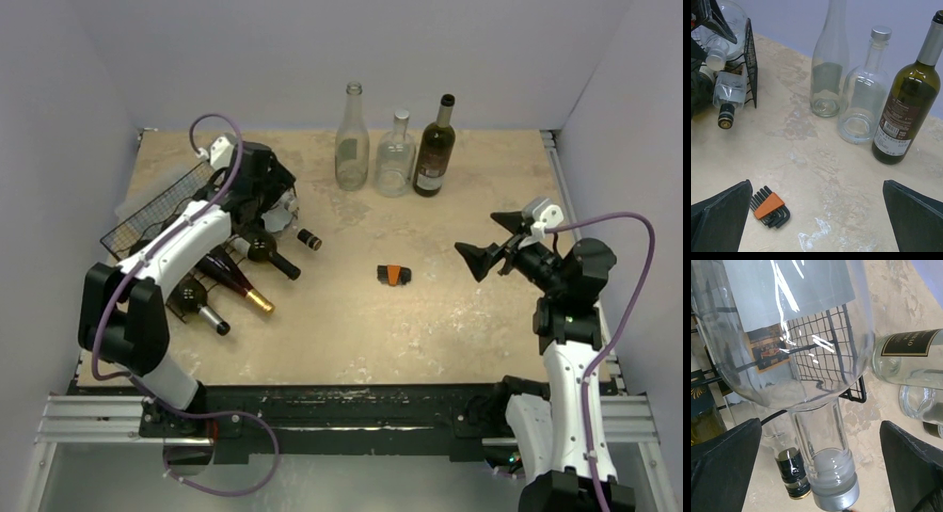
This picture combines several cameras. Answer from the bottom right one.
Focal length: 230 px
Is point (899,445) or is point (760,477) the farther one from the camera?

point (760,477)

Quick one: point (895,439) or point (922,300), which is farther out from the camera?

point (922,300)

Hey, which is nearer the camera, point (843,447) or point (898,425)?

point (843,447)

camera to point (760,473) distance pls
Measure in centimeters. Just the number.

29.6

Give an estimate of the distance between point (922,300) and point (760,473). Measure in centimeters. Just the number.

41.1

